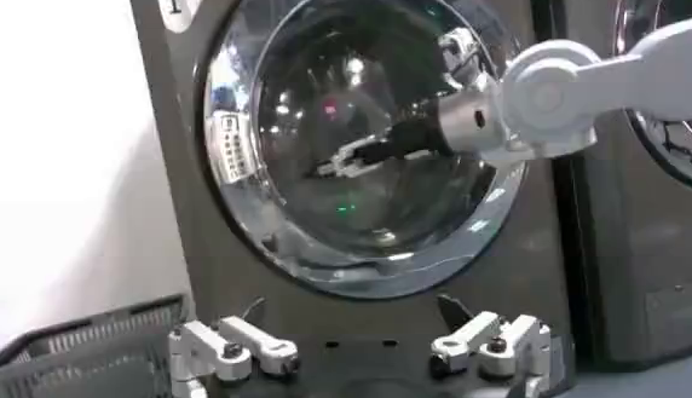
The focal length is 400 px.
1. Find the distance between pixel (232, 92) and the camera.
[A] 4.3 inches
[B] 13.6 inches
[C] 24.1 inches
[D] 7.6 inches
C
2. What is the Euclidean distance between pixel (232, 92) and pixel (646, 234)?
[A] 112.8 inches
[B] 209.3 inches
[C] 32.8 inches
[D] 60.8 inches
C
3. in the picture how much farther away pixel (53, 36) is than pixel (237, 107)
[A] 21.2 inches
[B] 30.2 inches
B
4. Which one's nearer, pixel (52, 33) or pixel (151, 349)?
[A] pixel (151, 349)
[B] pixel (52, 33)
A
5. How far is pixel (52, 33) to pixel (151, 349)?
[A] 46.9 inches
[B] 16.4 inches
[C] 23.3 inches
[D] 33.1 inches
A
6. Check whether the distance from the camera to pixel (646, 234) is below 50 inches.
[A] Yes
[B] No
A
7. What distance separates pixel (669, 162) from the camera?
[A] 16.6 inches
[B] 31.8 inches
B
